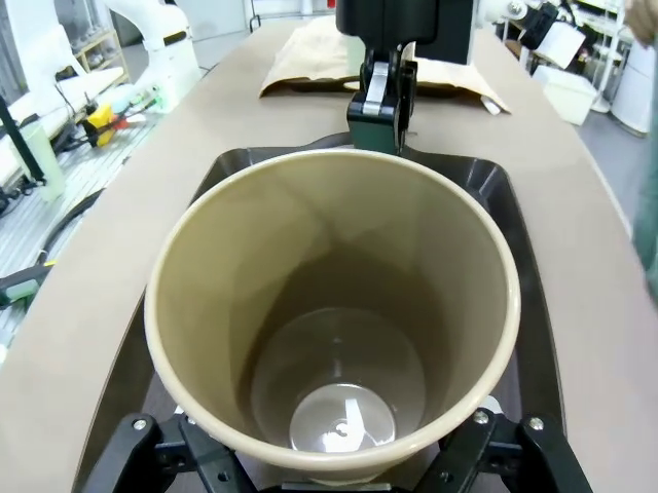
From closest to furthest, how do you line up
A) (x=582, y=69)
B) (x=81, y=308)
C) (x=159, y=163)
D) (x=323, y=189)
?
1. (x=323, y=189)
2. (x=81, y=308)
3. (x=159, y=163)
4. (x=582, y=69)

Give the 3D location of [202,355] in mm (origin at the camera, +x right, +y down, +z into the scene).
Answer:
(-38, 29, 100)

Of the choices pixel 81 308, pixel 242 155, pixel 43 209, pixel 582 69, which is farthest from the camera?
pixel 582 69

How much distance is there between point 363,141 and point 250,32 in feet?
13.81

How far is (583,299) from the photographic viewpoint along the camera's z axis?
0.851 feet

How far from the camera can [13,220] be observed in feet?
1.97

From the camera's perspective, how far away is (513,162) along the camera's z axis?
381 mm

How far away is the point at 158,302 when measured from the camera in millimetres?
81

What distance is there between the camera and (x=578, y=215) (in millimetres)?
324

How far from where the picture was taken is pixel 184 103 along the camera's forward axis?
1.712 ft

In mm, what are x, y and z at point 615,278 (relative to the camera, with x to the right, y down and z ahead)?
(256, 21, 270)

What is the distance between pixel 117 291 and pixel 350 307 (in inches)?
9.08

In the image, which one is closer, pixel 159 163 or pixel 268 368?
pixel 268 368

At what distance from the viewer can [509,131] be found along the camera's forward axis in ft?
1.40

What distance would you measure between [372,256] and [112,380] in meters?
0.19

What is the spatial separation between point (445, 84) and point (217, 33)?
161.13 inches

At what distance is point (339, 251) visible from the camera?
0.14m

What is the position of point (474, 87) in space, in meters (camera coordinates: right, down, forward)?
(0.204, -0.242, 0.475)

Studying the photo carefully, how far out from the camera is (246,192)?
10.7cm

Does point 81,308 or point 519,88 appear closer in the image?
point 81,308

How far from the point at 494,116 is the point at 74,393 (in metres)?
0.56

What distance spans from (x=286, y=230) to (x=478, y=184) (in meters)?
0.27

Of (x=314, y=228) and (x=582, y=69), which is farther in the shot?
(x=582, y=69)
